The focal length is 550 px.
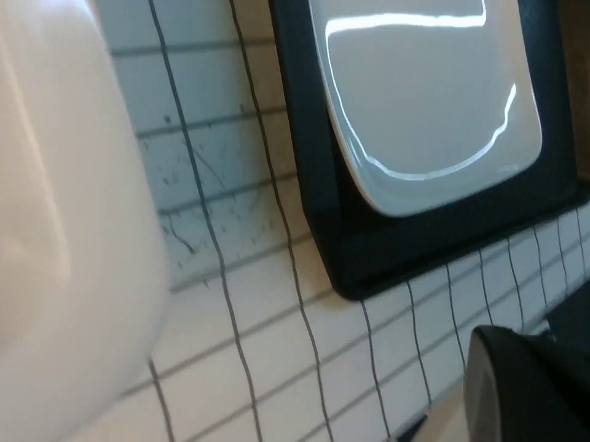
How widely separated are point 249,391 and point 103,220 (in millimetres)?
220

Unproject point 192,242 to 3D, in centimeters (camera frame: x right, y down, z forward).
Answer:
(-5.0, 1.1, 27.5)

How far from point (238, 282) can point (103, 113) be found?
0.648ft

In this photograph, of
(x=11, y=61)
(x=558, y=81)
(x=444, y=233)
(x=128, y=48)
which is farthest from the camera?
(x=558, y=81)

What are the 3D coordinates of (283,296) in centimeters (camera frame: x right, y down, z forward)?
(-0.7, 4.3, 31.2)

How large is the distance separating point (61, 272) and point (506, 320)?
445 millimetres

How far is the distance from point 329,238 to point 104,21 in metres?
0.15

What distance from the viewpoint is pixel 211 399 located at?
0.929 ft

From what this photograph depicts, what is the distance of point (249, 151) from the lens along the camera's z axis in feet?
0.97

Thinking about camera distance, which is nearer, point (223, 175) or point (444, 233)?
point (223, 175)

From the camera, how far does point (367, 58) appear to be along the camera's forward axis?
353 mm

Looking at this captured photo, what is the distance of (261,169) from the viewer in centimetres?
30.3

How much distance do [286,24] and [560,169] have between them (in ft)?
1.20

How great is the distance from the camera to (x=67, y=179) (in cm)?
9.6

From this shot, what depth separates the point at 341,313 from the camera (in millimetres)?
342

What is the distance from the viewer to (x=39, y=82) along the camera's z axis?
3.70 inches

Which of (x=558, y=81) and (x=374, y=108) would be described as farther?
(x=558, y=81)

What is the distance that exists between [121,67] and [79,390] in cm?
19.0

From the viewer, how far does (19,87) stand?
9.4 cm

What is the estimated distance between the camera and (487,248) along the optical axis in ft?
1.50

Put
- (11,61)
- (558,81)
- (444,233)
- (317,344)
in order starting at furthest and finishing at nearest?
(558,81) > (444,233) > (317,344) > (11,61)

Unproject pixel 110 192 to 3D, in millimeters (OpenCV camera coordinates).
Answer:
(-33, -5, 101)

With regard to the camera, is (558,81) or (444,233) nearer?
(444,233)
